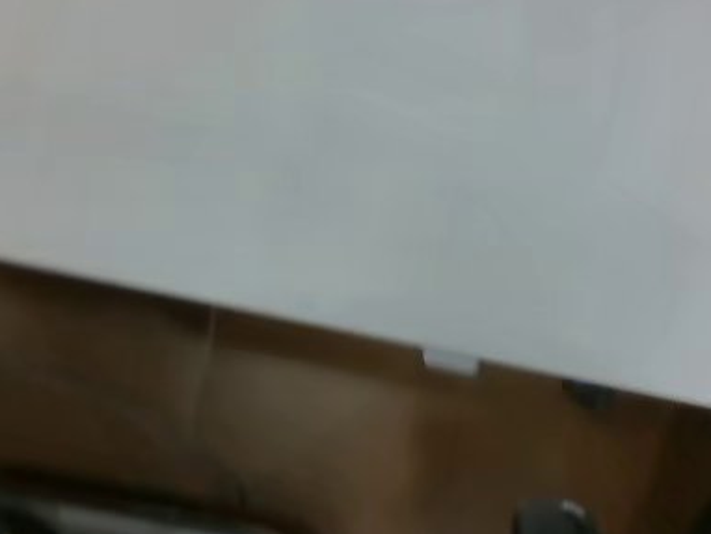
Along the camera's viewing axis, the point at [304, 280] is 44.3 cm out.
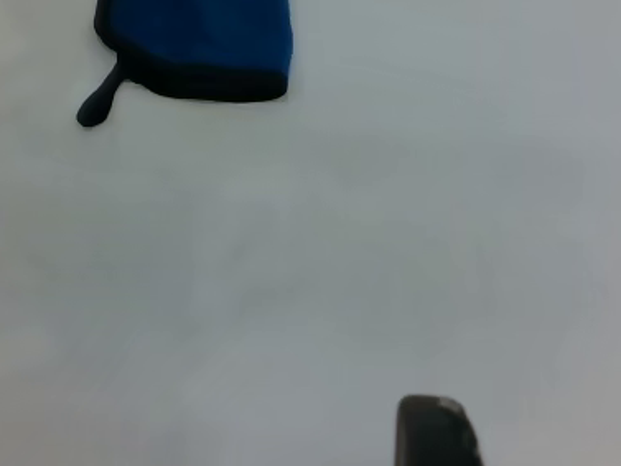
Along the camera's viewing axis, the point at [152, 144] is 54.1 cm out.
